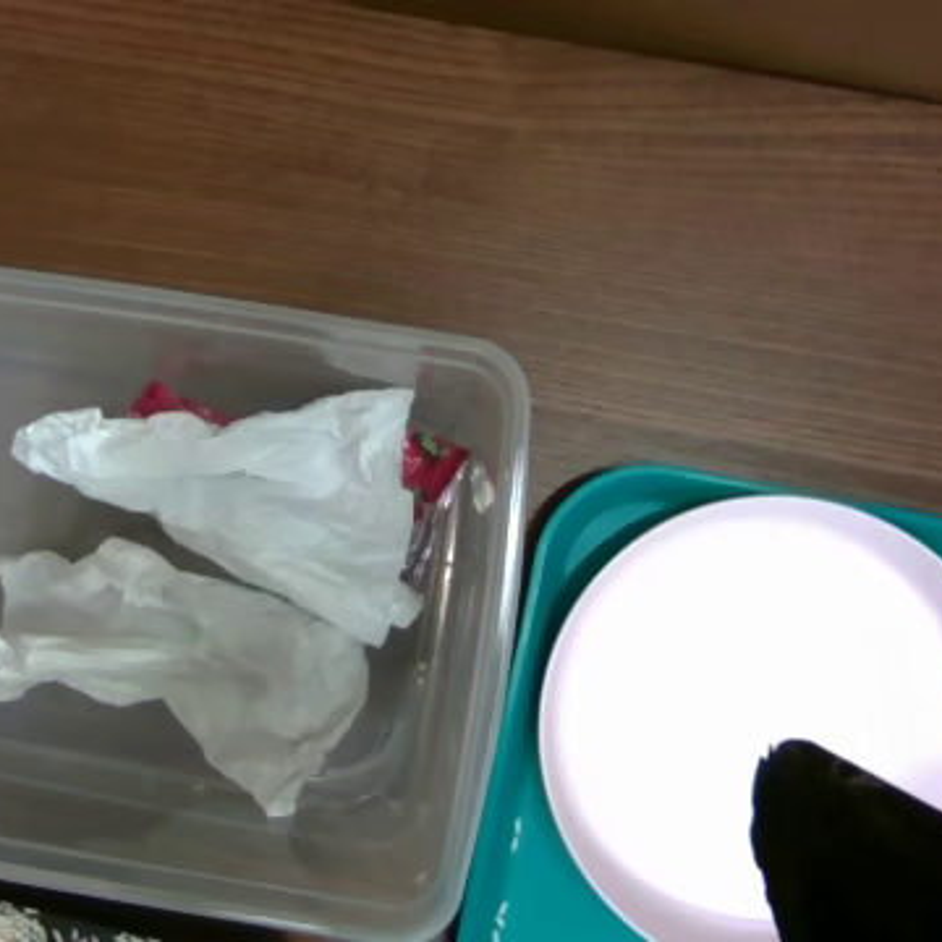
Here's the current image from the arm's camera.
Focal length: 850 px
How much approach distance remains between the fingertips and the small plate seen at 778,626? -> 21.1 centimeters.
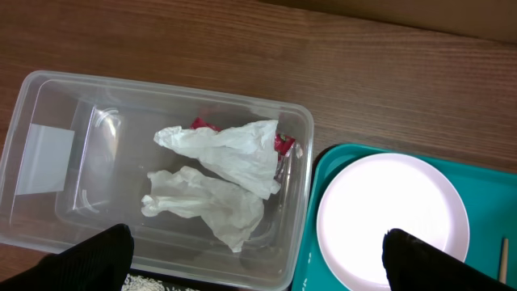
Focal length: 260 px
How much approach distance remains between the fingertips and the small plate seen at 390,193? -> 21.1 centimeters.
